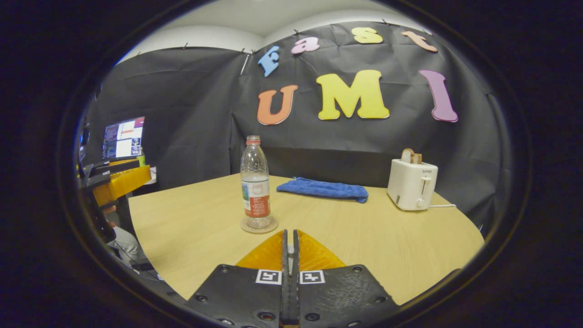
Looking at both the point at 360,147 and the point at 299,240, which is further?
the point at 360,147

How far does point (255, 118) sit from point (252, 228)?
864mm

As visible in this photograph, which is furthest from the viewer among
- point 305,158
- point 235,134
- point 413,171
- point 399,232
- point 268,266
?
point 235,134

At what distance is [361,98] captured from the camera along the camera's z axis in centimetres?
55.6

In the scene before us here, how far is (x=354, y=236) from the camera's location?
26.1 centimetres

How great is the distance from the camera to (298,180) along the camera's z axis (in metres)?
0.689

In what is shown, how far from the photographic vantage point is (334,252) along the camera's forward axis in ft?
0.702

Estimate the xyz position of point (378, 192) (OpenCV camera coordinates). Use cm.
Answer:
(35.7, 11.9, 52.5)

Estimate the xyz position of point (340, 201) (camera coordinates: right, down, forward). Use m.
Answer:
(0.162, 0.131, 0.466)

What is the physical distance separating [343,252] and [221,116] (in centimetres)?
120.6

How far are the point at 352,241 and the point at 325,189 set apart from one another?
295 millimetres

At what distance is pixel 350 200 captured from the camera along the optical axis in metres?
0.470

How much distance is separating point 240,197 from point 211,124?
2.644 ft

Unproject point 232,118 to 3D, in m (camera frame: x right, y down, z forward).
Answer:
(-0.483, -0.445, 1.031)

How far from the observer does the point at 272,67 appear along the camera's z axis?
33.51 inches

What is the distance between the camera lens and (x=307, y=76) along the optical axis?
70.9cm

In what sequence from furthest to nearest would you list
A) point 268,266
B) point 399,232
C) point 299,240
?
point 399,232 > point 299,240 > point 268,266

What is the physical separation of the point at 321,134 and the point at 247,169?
0.524 metres

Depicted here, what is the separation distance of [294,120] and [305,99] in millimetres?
155

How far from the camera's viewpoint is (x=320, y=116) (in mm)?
700

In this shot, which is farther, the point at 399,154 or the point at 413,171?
the point at 399,154

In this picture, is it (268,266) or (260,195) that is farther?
(260,195)

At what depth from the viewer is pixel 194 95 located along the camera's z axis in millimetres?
828
